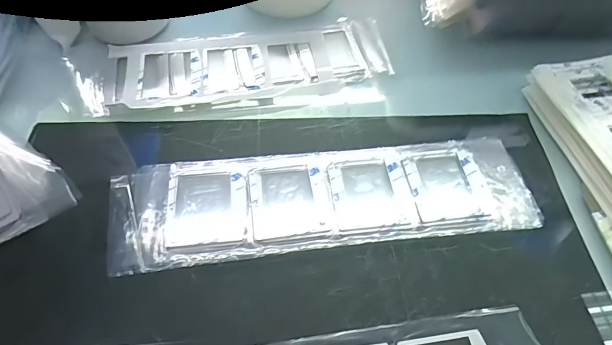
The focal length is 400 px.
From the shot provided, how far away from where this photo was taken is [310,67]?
1.343 feet

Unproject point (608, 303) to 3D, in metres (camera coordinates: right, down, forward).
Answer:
(0.219, 0.095, 0.288)

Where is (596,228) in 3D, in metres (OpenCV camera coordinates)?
(0.232, 0.045, 0.317)

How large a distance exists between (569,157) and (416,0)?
24.1cm

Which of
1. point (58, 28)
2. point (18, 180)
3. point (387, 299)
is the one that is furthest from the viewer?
point (58, 28)

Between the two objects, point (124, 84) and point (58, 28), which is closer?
point (124, 84)

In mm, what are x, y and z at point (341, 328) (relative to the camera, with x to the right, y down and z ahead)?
(24, 107, 274)

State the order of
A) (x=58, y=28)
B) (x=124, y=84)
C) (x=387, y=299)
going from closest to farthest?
(x=387, y=299) → (x=124, y=84) → (x=58, y=28)

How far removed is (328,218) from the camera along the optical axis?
312mm

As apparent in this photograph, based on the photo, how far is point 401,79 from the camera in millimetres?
409

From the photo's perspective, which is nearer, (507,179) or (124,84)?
(507,179)

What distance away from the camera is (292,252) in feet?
0.977

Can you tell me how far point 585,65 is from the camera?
0.395 meters

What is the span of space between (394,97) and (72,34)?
1.160ft

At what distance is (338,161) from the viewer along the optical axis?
1.127 ft

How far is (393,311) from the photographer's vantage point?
279mm

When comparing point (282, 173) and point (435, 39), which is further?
point (435, 39)

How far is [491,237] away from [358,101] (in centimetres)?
17.3

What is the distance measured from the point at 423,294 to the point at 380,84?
0.693 ft

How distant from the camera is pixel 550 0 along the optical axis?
41.7cm

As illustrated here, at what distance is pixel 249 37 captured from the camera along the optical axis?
43.6 cm

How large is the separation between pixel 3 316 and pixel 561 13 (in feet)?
1.898

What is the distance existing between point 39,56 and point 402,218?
1.344ft
